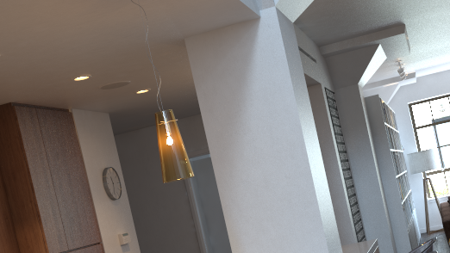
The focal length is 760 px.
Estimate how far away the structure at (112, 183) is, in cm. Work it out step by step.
Endpoints: (108, 166), (116, 200)
Real size ≈ 30.8 cm
Size in the image = √((116 − 108)² + (200 − 166)²) = 35 px
Distance from the camera = focal length × real size ÷ size in the image = 760 × 30.8 ÷ 35 = 668.8 cm
